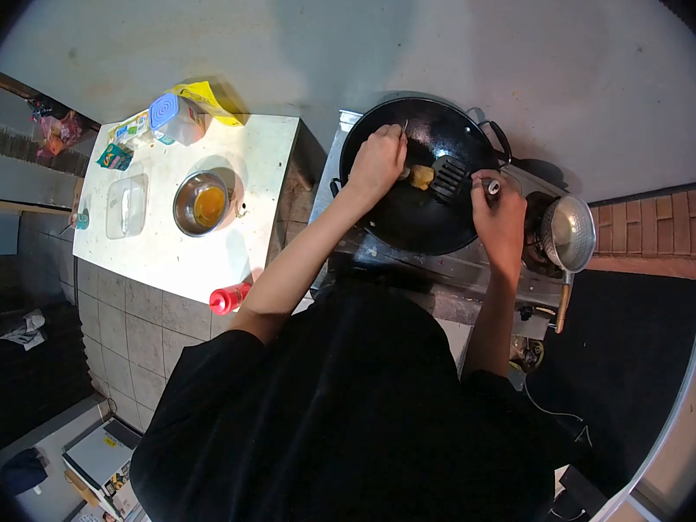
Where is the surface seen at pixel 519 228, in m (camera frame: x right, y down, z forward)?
(0.216, -0.040, 0.285)

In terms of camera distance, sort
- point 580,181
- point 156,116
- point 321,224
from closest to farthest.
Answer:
1. point 321,224
2. point 156,116
3. point 580,181

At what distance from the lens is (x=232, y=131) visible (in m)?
0.704

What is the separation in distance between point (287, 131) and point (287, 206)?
832mm

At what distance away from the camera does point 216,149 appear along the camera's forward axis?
70.7cm

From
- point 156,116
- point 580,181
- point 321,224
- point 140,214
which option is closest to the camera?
point 321,224

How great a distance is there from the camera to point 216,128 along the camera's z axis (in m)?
0.705

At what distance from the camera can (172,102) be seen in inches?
20.19

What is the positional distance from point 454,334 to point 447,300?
14.9 cm

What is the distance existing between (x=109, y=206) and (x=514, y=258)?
1.213 m

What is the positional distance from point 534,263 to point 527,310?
0.134m

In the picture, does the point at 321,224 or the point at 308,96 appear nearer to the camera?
the point at 321,224

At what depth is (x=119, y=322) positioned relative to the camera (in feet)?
4.753

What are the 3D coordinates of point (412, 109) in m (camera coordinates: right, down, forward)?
(0.139, -0.330, 0.502)

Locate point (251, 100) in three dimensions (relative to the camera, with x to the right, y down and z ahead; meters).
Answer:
(-0.273, -0.450, 0.620)

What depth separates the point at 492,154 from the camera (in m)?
0.445

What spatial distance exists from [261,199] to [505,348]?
0.681m

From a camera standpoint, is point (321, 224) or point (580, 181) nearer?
point (321, 224)

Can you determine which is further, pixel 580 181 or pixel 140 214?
pixel 140 214

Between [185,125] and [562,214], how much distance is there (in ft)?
3.780

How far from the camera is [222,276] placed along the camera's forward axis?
0.721m

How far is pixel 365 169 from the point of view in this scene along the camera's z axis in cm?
35.5

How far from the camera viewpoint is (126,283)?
147.1cm
